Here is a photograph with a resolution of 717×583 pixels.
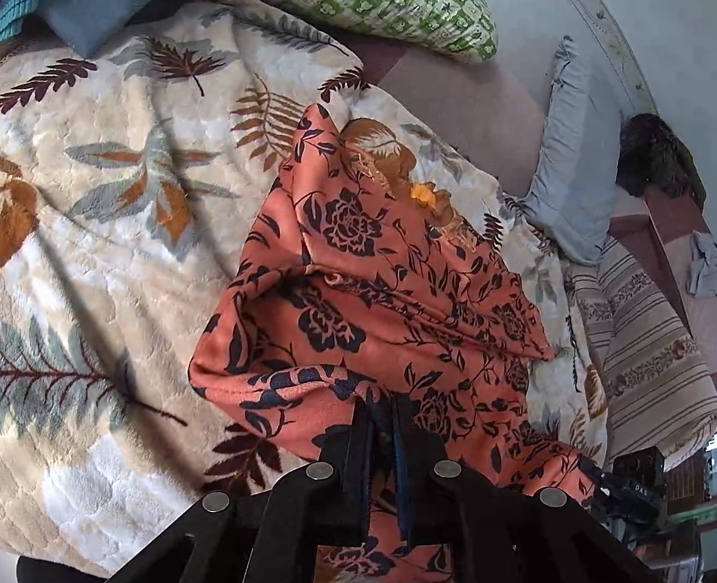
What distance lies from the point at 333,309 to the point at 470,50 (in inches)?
20.52

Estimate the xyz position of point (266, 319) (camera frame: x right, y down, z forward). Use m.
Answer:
(-0.061, 0.018, 0.222)

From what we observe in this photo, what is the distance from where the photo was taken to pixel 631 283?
0.773 m

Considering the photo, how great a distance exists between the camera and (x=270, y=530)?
0.194 ft

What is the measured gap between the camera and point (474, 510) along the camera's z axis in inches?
2.44

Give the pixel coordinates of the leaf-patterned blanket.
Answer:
(74, 269)

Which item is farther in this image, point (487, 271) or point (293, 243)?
point (487, 271)

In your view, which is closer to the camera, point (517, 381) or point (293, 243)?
point (293, 243)

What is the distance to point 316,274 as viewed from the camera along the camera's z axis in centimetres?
26.7

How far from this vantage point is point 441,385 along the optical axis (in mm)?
317

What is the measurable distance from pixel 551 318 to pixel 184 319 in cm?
68.9

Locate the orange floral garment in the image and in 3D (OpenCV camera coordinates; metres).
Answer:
(376, 281), at (0.016, -0.008, 0.297)

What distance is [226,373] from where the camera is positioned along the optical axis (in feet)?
0.589

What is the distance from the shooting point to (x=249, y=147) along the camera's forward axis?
0.982ft

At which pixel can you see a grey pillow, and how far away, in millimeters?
(574, 159), 630 millimeters

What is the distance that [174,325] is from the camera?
0.196 meters

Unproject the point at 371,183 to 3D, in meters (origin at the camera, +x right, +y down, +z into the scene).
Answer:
(0.014, -0.119, 0.369)

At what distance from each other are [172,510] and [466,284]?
1.257ft

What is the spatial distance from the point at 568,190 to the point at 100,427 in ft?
2.753

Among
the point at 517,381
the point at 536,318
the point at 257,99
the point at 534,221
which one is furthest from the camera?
the point at 534,221
